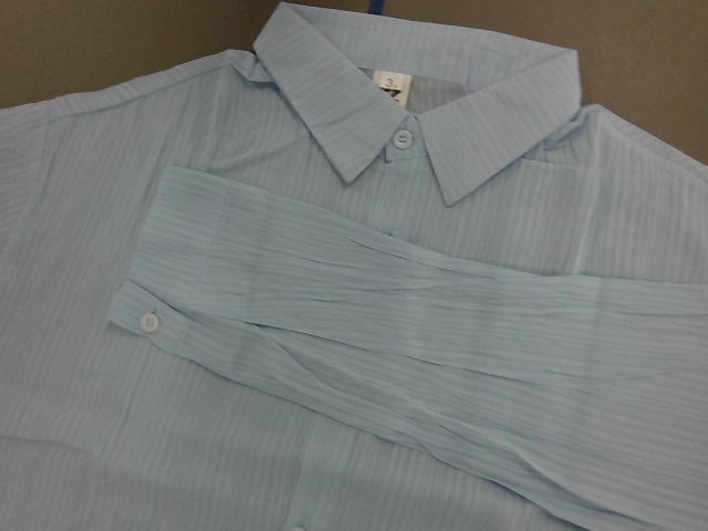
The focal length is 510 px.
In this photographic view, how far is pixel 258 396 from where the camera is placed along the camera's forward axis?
1.040ft

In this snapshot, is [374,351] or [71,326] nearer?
[374,351]

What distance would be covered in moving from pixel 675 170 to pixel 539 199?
0.085m

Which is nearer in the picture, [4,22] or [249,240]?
[249,240]

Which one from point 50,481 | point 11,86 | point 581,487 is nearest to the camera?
point 581,487

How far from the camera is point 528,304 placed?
310 mm

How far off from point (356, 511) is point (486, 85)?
0.278 metres

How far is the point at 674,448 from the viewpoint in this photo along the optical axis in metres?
0.289

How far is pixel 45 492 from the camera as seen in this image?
0.320 m

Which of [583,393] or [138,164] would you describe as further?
[138,164]

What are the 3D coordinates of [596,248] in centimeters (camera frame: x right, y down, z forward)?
(14.8, -1.0, 31.3)

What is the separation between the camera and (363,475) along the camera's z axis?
302mm

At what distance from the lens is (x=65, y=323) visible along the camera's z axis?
0.335 m

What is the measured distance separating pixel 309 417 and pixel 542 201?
0.647 feet

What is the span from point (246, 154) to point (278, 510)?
226 millimetres

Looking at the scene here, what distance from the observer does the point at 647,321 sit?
0.303 metres

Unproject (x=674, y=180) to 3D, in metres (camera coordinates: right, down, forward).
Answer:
(0.197, -0.051, 0.315)

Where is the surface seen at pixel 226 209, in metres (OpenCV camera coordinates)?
(-0.086, -0.036, 0.339)

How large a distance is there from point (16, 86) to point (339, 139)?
0.805 ft

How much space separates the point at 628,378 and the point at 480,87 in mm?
202

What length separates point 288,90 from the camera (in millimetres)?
345

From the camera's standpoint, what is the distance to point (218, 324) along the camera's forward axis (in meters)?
0.325

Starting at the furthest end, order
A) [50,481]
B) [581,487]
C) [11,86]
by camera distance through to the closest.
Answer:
[11,86], [50,481], [581,487]
